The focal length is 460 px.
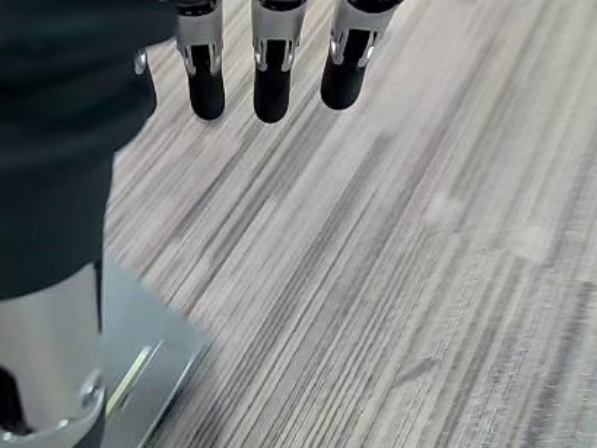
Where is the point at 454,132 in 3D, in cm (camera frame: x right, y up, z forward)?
(23.5, 14.1, 74.9)

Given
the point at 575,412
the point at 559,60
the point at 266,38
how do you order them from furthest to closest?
the point at 559,60
the point at 575,412
the point at 266,38

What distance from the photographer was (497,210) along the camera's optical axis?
68.1cm

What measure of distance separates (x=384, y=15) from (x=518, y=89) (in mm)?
740

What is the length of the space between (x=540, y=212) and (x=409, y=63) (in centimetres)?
32.2

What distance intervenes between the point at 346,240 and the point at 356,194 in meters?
0.076

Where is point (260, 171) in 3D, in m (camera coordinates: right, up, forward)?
(-0.061, 0.084, 0.733)

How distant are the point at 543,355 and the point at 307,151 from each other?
1.352 ft

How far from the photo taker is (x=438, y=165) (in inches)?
28.42

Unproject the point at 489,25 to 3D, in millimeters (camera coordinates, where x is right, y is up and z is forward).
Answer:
(323, 342, 851)

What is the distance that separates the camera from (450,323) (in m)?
0.609

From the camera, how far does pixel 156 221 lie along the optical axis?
69.8 cm

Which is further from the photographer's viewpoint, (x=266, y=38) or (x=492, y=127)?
(x=492, y=127)

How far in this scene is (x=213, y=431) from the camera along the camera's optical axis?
0.554 meters

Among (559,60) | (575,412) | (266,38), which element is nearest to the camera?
(266,38)

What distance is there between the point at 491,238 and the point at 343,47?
0.568m

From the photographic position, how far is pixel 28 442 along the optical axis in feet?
0.214

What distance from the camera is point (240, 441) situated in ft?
1.806

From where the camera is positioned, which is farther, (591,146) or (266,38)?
(591,146)

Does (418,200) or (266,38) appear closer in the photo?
(266,38)

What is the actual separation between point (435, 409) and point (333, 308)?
6.35 inches

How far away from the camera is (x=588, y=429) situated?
0.554 m

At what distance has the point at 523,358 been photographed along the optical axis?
0.588 m
